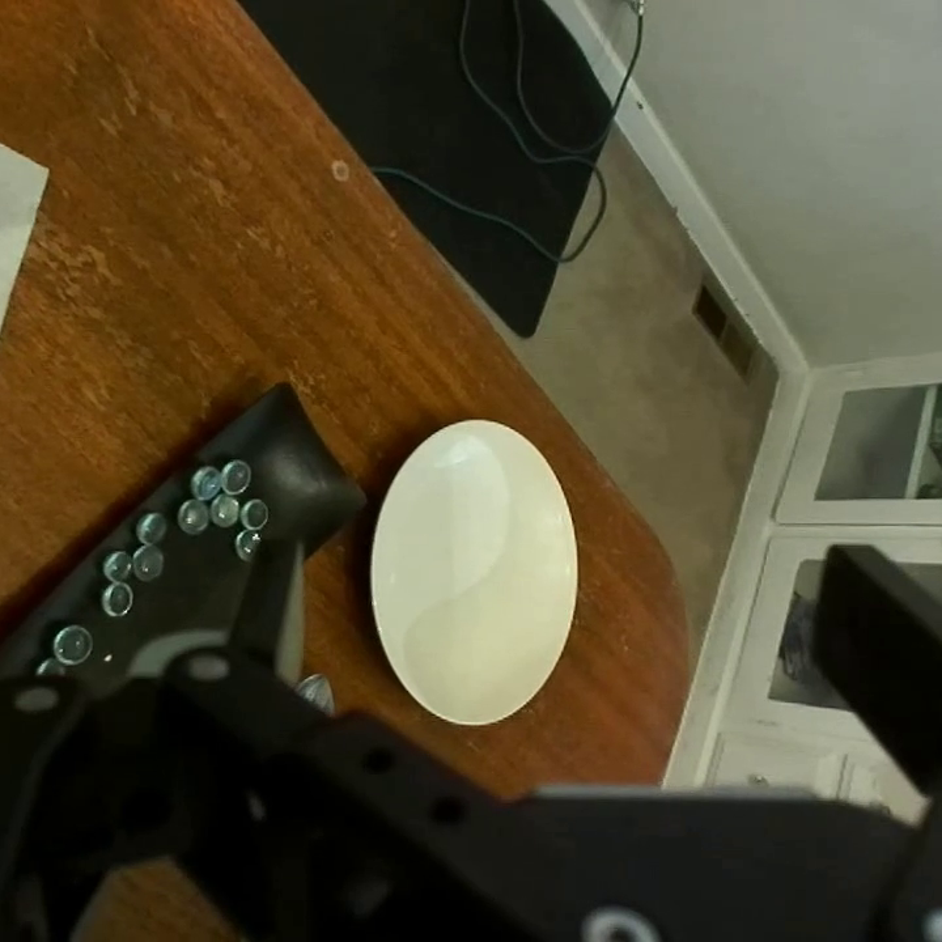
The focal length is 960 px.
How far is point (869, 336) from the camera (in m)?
2.565
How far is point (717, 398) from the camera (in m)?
2.542
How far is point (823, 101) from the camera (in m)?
2.014
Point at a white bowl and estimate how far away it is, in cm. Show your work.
Position in the image: (474, 544)
Opposite edges: (473, 420), (473, 724)
Span in the image = 724 - 420 = 304 px
Physical span: about 21.9 cm
Distance = focal length * physical span / span in the image = 960 * 21.9 / 304 = 69.2 cm
